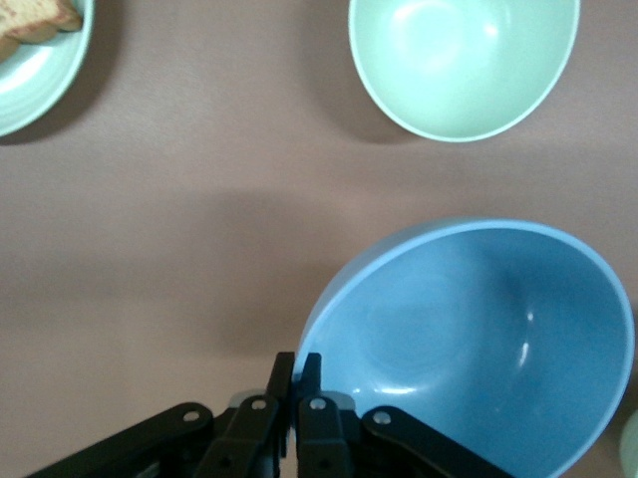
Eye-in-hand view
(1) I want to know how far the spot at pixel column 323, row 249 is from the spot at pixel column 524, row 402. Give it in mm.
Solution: 174 millimetres
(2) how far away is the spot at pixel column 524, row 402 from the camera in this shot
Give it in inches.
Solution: 7.2 inches
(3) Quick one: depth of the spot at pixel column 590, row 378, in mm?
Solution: 162 millimetres
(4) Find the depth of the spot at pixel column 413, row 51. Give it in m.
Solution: 0.268 metres
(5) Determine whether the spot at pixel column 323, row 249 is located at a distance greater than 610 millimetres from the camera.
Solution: no
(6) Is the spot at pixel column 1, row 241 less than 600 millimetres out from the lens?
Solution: yes
